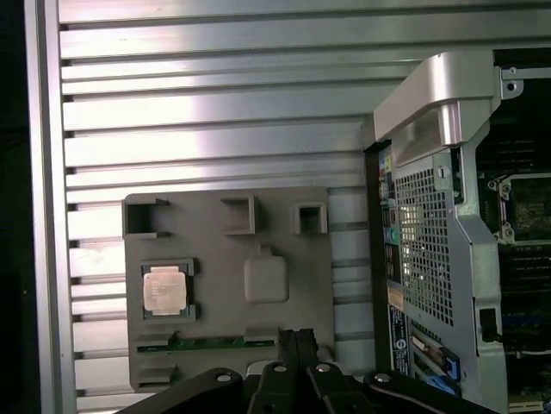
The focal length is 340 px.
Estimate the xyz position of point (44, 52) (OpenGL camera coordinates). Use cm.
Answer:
(-25.4, 17.6, -37.2)

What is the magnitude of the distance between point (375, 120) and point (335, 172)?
0.252 ft

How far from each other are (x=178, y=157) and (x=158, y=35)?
0.137 metres

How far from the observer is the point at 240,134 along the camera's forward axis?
14.68 inches

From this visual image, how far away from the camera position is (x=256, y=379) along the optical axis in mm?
118

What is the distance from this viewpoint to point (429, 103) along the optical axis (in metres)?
0.216

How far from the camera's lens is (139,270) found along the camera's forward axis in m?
0.360

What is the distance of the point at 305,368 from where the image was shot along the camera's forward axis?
12.9 centimetres

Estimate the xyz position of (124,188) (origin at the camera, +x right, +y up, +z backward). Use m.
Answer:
(-0.163, 0.025, -0.370)

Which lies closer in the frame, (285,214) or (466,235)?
(466,235)

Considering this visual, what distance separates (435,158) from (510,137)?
0.190 metres

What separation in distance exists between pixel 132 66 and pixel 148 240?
19.1 cm

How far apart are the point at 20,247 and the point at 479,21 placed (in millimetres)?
1418

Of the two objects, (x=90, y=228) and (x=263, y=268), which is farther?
(x=90, y=228)

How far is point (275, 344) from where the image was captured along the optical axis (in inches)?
13.32

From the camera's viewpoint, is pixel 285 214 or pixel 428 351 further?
pixel 285 214

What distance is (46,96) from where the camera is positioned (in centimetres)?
37.0

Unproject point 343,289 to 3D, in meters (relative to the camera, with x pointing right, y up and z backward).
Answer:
(0.076, -0.084, -0.371)

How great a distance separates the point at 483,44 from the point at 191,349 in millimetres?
457

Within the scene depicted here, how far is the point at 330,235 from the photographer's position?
1.221ft

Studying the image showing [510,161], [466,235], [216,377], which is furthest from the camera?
[510,161]

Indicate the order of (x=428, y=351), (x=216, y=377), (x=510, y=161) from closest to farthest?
(x=216, y=377) < (x=428, y=351) < (x=510, y=161)

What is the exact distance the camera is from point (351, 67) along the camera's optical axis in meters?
0.377
